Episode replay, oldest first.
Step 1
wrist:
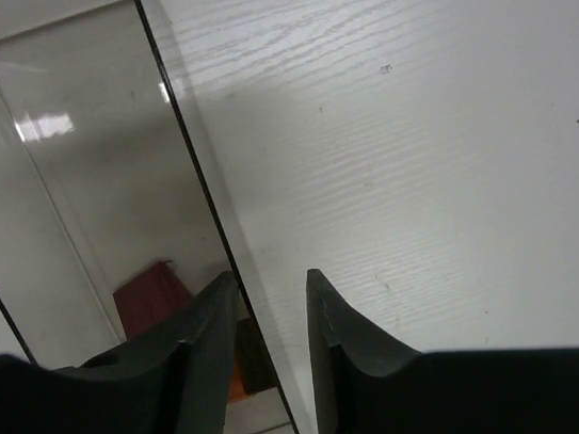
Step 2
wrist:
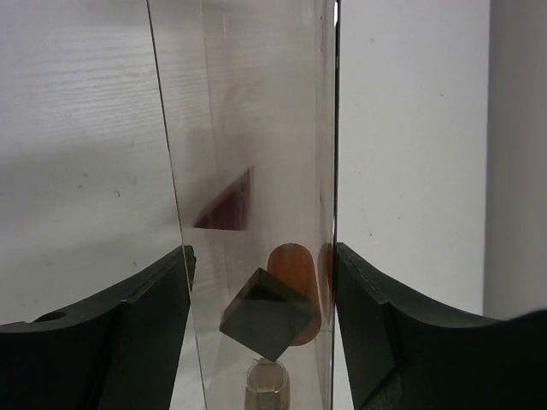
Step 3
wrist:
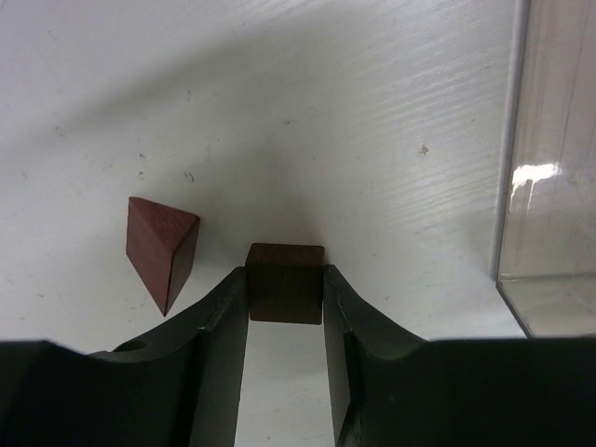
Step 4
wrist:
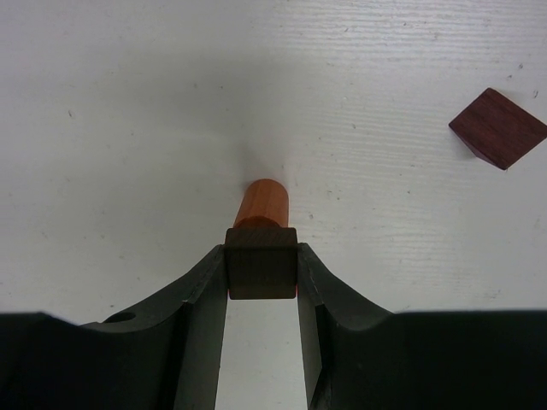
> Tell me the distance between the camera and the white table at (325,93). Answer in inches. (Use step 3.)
approximately 4.7 inches
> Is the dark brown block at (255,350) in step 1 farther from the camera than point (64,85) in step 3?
yes
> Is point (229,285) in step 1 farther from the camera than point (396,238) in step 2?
no
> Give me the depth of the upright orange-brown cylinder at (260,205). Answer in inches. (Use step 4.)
approximately 7.0 inches
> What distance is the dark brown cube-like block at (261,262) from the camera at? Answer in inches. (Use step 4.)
approximately 5.5 inches
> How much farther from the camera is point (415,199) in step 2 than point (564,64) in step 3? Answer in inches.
8.3 inches
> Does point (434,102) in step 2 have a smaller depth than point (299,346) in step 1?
no
